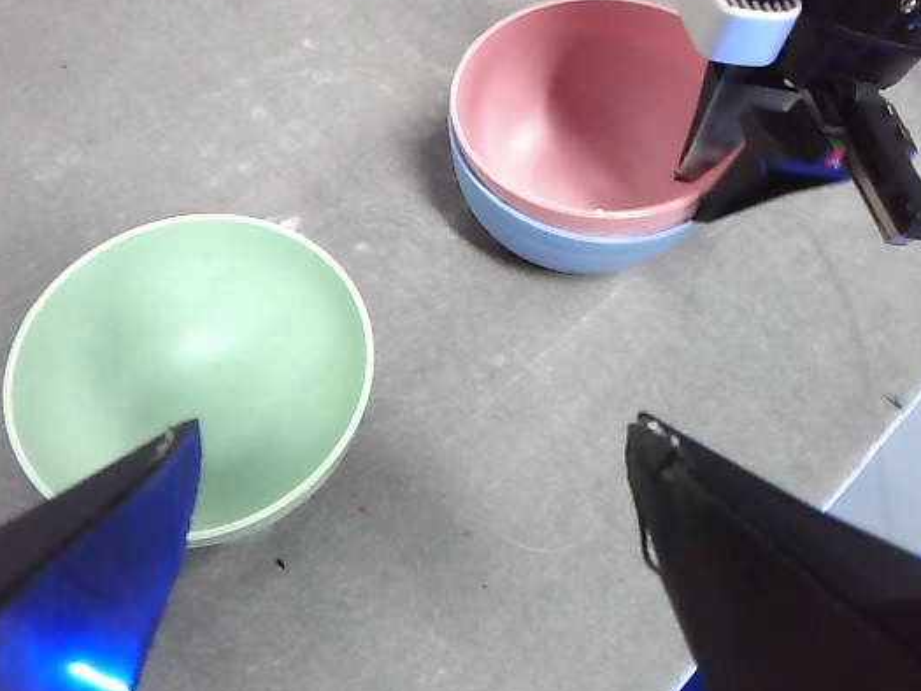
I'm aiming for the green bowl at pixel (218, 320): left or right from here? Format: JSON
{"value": "left"}

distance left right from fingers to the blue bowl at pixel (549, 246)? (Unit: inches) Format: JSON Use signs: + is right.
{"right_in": 2.6}

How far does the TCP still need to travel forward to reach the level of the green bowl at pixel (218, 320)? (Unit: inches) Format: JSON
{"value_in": 10.0}

